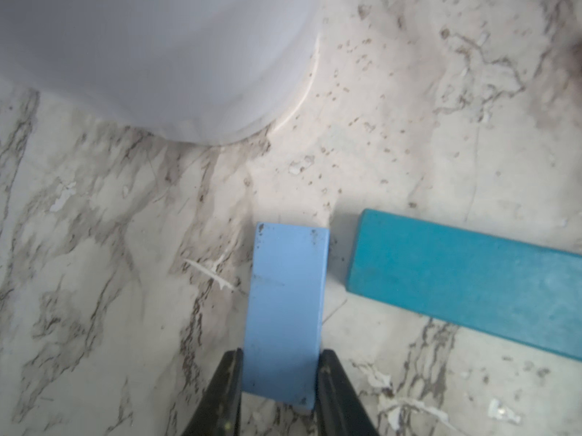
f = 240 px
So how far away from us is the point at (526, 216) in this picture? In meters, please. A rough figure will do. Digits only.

0.10

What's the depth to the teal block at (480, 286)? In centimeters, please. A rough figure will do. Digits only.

8

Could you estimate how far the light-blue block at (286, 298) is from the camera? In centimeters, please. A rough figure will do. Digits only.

9

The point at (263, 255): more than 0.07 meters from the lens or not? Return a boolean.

true

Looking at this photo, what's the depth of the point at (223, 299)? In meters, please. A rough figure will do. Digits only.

0.11

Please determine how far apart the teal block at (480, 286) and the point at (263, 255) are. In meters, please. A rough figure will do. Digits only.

0.07

